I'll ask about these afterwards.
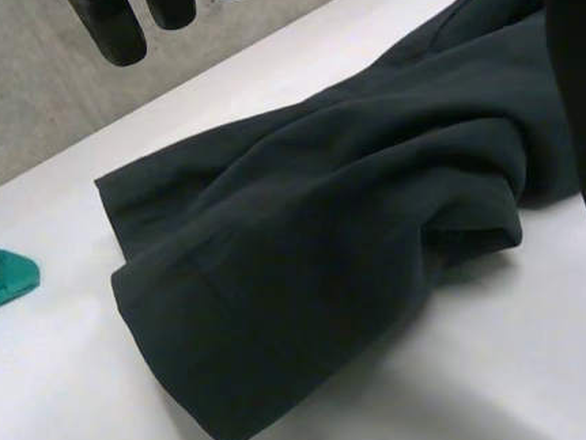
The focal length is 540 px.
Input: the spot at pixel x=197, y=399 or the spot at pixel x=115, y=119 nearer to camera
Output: Of the two, the spot at pixel x=197, y=399 and the spot at pixel x=115, y=119, the one nearest the camera is the spot at pixel x=197, y=399.
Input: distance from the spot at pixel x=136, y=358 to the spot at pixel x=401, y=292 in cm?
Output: Straight-line distance, the spot at pixel x=136, y=358 to the spot at pixel x=401, y=292: 14.6cm.
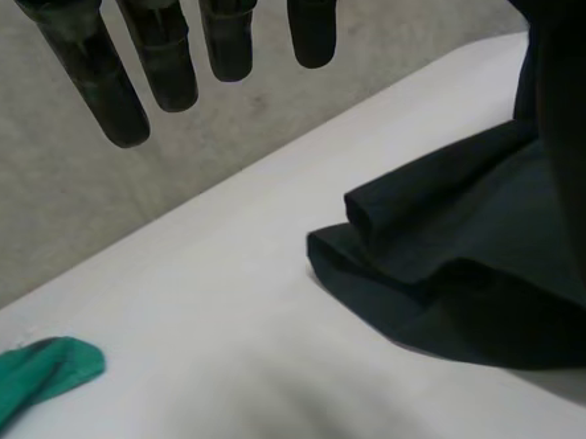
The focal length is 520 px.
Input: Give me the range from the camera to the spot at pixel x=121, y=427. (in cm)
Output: The distance between the camera and the spot at pixel x=121, y=427 comes out to 30.5cm.
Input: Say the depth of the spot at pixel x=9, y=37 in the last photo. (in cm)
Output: The distance between the lens and the spot at pixel x=9, y=37 in the last photo is 61.3cm.
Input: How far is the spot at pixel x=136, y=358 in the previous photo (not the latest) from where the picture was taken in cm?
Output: The camera is separated from the spot at pixel x=136, y=358 in the previous photo (not the latest) by 27.1cm.
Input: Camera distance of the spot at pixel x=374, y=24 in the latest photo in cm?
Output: The spot at pixel x=374, y=24 in the latest photo is at a depth of 85.6cm.
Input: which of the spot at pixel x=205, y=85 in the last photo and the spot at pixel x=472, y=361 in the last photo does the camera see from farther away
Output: Of the spot at pixel x=205, y=85 in the last photo and the spot at pixel x=472, y=361 in the last photo, the one sitting further away is the spot at pixel x=205, y=85 in the last photo.
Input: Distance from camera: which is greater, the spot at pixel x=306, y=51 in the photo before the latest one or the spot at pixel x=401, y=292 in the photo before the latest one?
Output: Checking the spot at pixel x=306, y=51 in the photo before the latest one against the spot at pixel x=401, y=292 in the photo before the latest one, the farther from the camera turns out to be the spot at pixel x=306, y=51 in the photo before the latest one.
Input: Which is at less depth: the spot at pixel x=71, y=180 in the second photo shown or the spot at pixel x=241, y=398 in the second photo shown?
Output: In the depth comparison of the spot at pixel x=71, y=180 in the second photo shown and the spot at pixel x=241, y=398 in the second photo shown, the closer one is the spot at pixel x=241, y=398 in the second photo shown.
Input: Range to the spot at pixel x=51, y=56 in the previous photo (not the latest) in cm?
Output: From where the picture was taken, the spot at pixel x=51, y=56 in the previous photo (not the latest) is about 63.9cm away.
